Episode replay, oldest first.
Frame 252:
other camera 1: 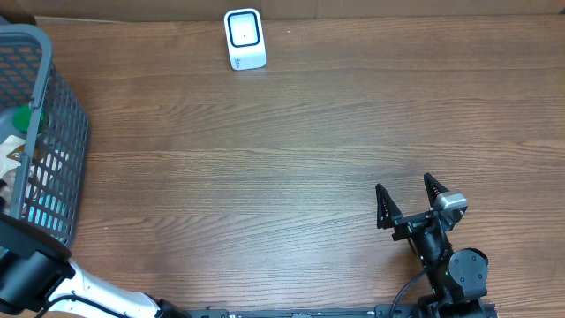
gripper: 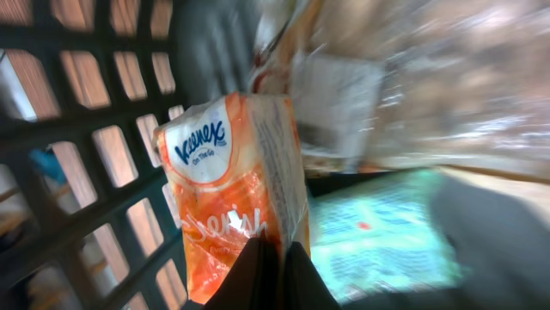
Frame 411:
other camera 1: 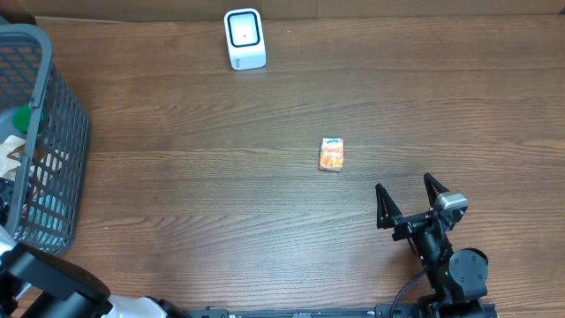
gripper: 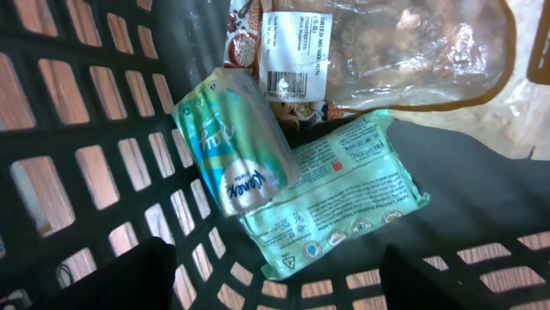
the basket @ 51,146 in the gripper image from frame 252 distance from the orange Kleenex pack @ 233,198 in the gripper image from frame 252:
0.07 m
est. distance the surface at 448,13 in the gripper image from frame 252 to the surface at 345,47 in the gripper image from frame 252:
0.04 m
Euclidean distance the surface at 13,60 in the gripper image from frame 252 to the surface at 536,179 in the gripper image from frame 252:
0.21 m
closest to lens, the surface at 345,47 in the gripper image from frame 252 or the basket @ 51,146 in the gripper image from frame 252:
the basket @ 51,146 in the gripper image from frame 252
